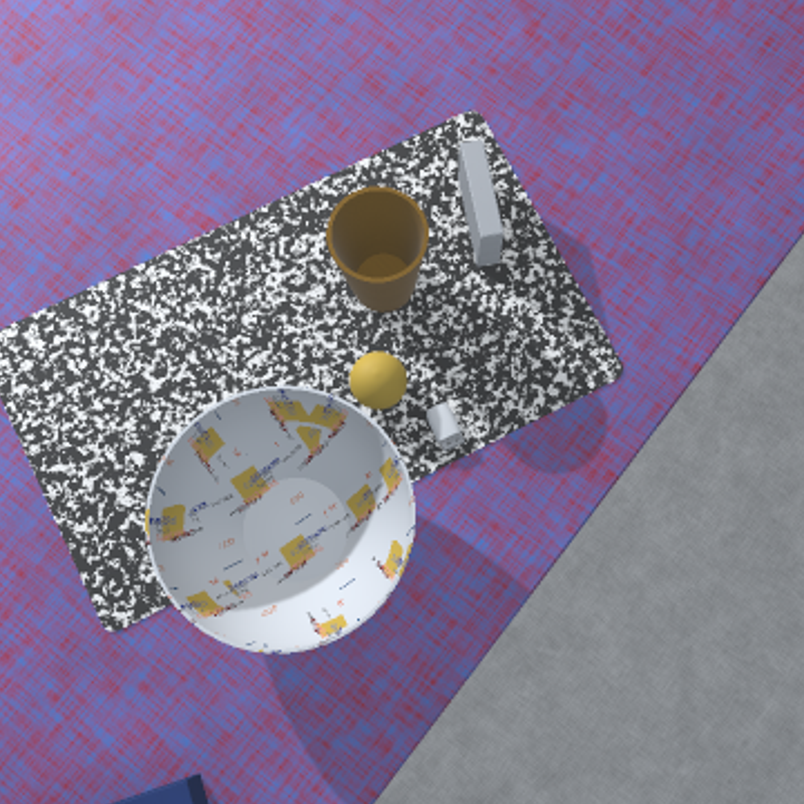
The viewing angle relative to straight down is 14 degrees.
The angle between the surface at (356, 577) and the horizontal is 46 degrees.
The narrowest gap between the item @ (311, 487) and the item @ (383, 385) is 2.8cm.
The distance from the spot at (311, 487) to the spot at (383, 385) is 8.8cm.
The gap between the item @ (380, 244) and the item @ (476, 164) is 3.9cm.
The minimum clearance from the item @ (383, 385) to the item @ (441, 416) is 2.0cm.
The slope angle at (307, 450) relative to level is 45 degrees.
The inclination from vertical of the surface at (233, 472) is 44 degrees.
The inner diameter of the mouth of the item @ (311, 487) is 16.1cm.
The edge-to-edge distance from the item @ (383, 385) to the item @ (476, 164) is 9.4cm.
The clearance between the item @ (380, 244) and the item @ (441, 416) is 7.7cm.
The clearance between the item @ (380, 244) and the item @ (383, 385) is 3.4cm.
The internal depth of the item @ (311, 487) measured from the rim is 6.9cm.
